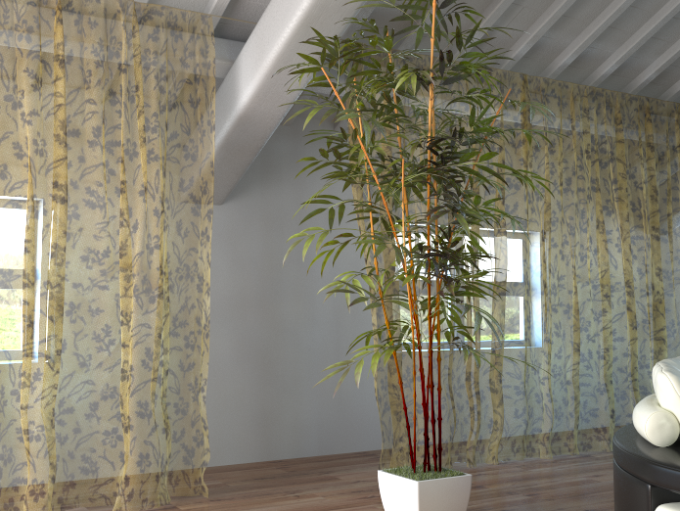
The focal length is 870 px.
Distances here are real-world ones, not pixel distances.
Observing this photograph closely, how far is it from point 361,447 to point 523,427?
3874 millimetres

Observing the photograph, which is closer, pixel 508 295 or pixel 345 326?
pixel 345 326

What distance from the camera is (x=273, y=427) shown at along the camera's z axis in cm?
570

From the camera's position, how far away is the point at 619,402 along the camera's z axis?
33.9ft

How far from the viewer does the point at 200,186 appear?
34.4 ft

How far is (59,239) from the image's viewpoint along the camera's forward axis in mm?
16821

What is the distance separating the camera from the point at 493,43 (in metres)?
5.70

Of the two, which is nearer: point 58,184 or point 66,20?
point 66,20

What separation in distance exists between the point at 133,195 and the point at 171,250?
1.05 m

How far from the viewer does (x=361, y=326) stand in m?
6.10

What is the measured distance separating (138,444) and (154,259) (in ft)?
6.91

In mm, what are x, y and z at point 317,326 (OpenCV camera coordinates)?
(-153, 480, 5913)

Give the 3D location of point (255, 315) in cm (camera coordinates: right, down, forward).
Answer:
(-55, 39, 568)

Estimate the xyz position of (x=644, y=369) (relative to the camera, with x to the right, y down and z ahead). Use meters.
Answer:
(3.66, 1.37, 10.53)

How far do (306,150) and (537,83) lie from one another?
5156 millimetres

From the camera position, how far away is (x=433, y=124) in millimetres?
3852

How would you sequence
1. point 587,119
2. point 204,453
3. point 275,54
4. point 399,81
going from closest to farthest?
point 399,81, point 275,54, point 204,453, point 587,119

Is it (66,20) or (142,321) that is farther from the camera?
(66,20)

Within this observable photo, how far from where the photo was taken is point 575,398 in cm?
1272

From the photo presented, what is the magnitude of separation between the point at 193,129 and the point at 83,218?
174cm

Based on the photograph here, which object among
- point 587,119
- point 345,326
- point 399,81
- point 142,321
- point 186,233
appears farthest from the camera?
point 587,119

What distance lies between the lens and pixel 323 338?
19.5 ft

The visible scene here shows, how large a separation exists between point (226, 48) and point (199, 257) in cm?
507
